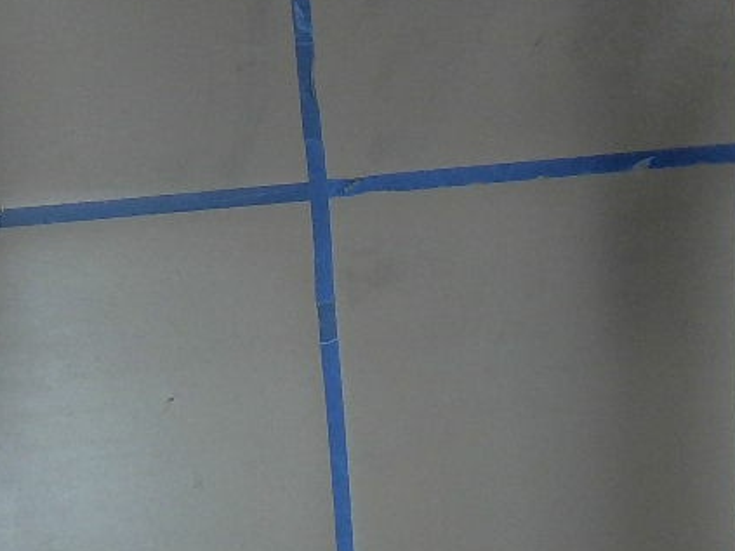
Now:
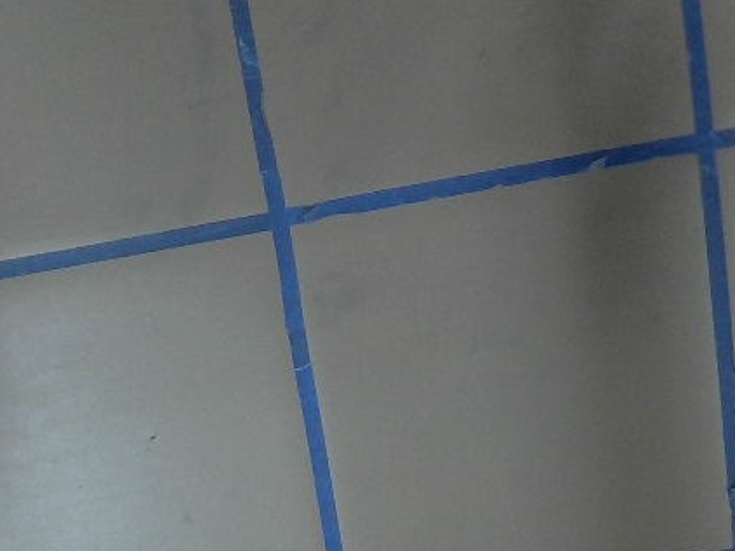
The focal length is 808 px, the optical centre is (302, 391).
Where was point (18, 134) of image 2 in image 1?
[62, 79]
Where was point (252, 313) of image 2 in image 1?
[283, 283]
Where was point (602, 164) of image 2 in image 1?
[645, 164]
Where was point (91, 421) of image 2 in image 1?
[110, 377]
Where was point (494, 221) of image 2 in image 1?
[534, 211]
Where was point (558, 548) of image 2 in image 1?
[566, 545]
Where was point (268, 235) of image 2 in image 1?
[306, 205]
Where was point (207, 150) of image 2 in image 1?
[253, 113]
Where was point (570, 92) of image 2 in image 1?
[622, 89]
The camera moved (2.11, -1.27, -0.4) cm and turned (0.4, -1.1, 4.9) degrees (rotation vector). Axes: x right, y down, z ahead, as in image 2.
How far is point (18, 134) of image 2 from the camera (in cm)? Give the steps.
In image 1: (62, 79)
Lens distortion: small
Without the rotation = (62, 79) rotated by (-0.4, 1.1, -4.9) degrees = (54, 108)
Parallax in x = 54 - 18 = 36 px
Pixels from centre = 54 - 302 = -248 px
Depth = (focal length × move right - pixels from centre × move ahead) / parallax = (808 × 2.11 - (-248) × (-0.4)) / 36 = (1704.88 - 99.2) / 36 = 1605.68 / 36 = 44.6 cm
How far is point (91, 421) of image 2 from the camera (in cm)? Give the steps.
In image 1: (110, 377)
Lens distortion: small
Without the rotation = (110, 377) rotated by (-0.4, 1.1, -4.9) degrees = (126, 398)
Parallax in x = 126 - 91 = 35 px
Pixels from centre = 126 - 302 = -176 px
Depth = (focal length × move right - pixels from centre × move ahead) / parallax = (808 × 2.11 - (-176) × (-0.4)) / 35 = (1704.88 - 70.4) / 35 = 1634.48 / 35 = 46.7 cm
